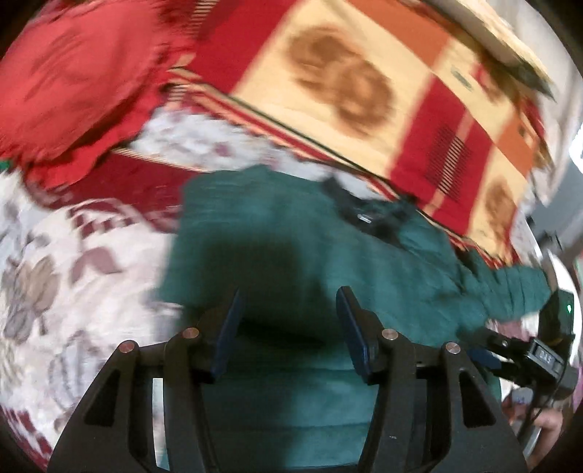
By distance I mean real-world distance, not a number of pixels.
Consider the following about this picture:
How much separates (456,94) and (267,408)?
1.865 ft

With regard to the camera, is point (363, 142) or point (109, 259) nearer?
point (109, 259)

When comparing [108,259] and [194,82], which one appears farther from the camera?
[194,82]

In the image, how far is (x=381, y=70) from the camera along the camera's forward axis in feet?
0.908

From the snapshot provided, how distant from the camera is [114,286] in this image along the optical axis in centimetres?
16.9

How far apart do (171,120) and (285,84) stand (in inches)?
7.22

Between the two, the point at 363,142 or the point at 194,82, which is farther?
the point at 363,142

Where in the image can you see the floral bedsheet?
[65,291]

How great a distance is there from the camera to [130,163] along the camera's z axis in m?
0.270

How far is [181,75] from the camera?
0.829 feet

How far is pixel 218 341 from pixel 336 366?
12.4 centimetres

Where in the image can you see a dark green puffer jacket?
(291, 233)

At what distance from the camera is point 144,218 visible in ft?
0.781

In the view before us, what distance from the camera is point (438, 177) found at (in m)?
0.358

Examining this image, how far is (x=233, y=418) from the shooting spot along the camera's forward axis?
0.113 meters

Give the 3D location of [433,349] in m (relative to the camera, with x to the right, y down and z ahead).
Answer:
(0.058, 0.044, 0.068)

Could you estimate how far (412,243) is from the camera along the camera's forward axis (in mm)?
339

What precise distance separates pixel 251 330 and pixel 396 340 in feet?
0.378

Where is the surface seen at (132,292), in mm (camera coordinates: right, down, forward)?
(-146, 50, 170)
